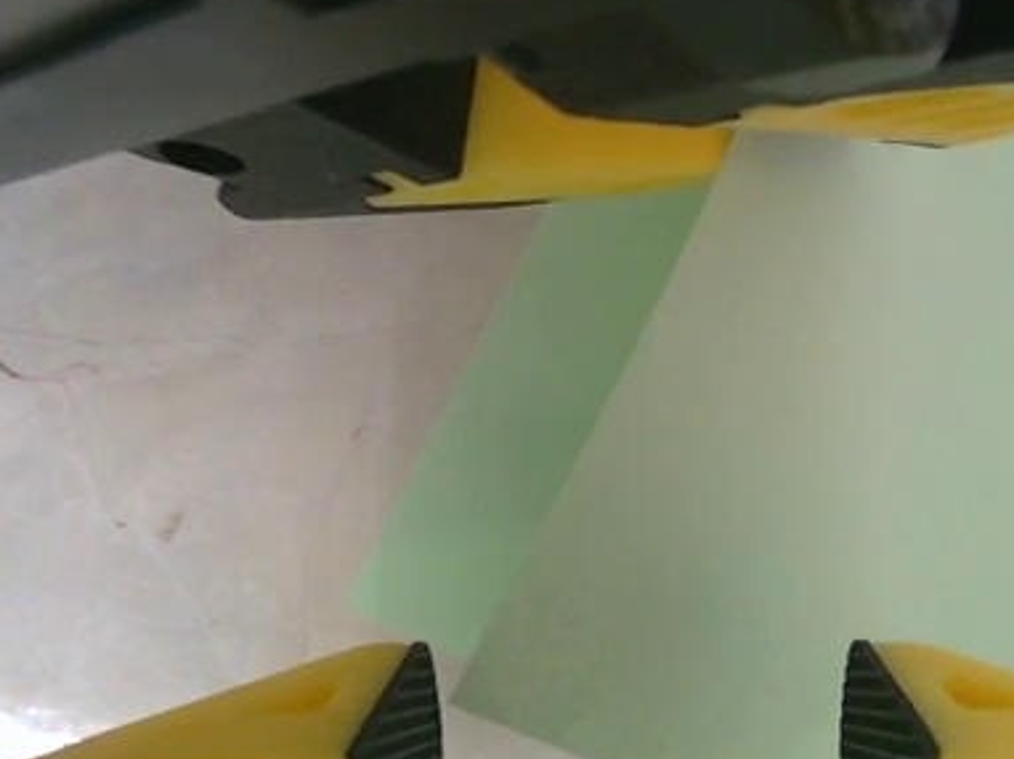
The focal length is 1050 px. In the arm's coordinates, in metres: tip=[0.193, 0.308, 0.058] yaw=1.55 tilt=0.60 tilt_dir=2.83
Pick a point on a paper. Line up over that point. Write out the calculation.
Paper: pixel (550, 354)
Going straight down, the gripper lands at: (570, 604)
Error right in the picture ≈ -0.003 m
Error up in the picture ≈ 0.034 m
Picture right, in the arm's axes = (cos(yaw), sin(yaw)) = (cos(1.55), sin(1.55)) = (0.021, 1.000)
Picture up, in the arm's axes = (-sin(yaw), cos(yaw)) = (-1.000, 0.021)
Move = error right × picture right + error up × picture up = -0.003 × (0.021, 1.000) + 0.034 × (-1.000, 0.021) = (-0.034, -0.002) m
Goal = tip + move = (0.193, 0.308) + (-0.034, -0.002) = (0.159, 0.306) m
Length of the move = √((-0.034)² + (-0.002)²) = 0.034 m
Lined up before the move (within 0.02 m)? 0.034 ≥ 0.02, so no
